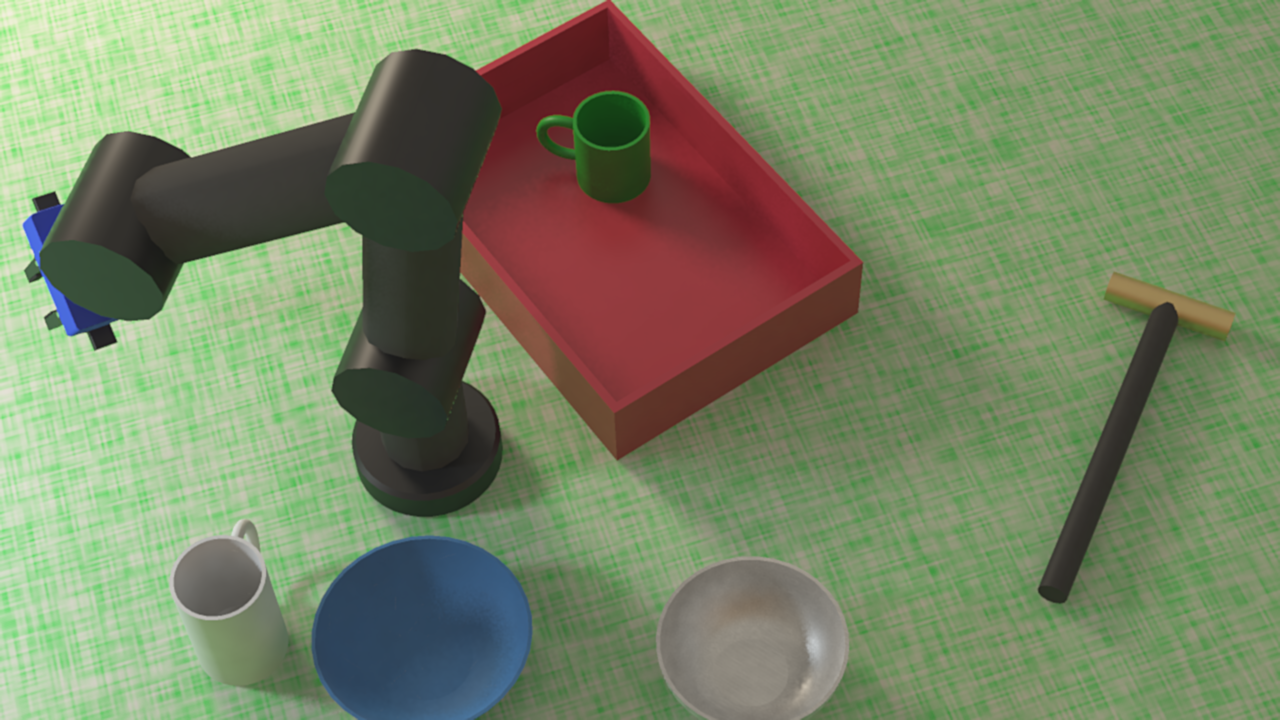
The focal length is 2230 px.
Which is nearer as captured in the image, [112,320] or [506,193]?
[112,320]

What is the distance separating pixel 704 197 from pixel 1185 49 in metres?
0.494

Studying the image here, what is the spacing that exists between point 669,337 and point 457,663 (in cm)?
35.8

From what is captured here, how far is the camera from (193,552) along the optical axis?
1.726 m

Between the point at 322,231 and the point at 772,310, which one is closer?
the point at 772,310

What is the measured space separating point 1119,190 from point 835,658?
566 millimetres

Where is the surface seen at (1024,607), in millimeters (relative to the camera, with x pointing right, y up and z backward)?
(311, -200, -1803)

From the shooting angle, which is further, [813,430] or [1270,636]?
[813,430]

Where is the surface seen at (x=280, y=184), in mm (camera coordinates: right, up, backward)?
(-249, 122, -1547)

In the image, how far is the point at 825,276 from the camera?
1.900 m

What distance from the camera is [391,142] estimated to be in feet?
4.891

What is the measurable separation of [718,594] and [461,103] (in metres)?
0.483

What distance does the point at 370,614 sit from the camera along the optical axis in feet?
5.893

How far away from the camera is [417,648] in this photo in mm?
1790

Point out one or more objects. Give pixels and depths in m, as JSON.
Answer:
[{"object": "hammer", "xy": [1125, 415], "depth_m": 1.873}, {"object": "bowl", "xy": [752, 642], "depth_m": 1.786}]

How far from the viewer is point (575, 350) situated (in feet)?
6.397

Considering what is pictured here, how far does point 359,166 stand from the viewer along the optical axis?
148.9cm

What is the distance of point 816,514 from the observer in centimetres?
185.6
